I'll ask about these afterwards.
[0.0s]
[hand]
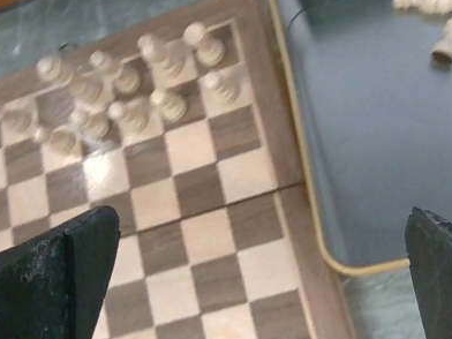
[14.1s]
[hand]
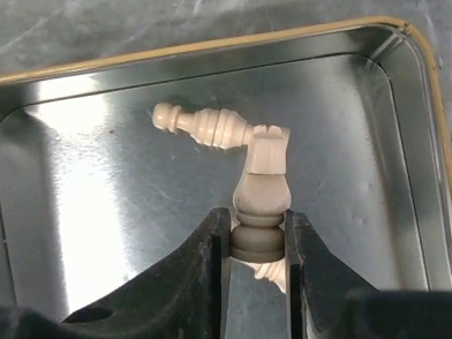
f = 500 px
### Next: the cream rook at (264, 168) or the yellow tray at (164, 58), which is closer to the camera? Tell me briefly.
the cream rook

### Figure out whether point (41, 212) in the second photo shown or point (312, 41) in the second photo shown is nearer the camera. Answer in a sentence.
Point (312, 41) in the second photo shown is closest.

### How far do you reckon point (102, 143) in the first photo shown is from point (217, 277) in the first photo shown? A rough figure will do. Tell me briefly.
About 12 cm.

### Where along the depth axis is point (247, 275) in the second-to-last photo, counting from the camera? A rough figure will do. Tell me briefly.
Maybe 30 cm.

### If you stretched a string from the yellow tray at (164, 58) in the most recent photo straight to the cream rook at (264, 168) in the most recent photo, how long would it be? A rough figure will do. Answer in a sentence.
The distance is about 6 cm.

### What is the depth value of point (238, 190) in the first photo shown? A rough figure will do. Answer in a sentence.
The depth is 31 cm.

